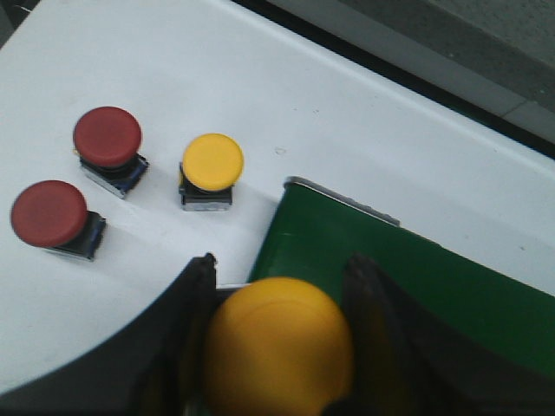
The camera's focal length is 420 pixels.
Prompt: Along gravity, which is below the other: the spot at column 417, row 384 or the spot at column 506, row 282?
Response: spot at column 506, row 282

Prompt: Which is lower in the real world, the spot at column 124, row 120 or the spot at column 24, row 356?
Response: spot at column 24, row 356

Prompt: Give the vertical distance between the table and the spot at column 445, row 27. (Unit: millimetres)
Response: 82

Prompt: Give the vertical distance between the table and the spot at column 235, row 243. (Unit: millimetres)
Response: 0

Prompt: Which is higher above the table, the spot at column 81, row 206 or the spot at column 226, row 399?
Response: spot at column 226, row 399

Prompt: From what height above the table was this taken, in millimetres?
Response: 324

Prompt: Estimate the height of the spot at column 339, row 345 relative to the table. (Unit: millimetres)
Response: 221

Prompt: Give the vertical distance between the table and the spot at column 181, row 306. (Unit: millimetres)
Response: 228

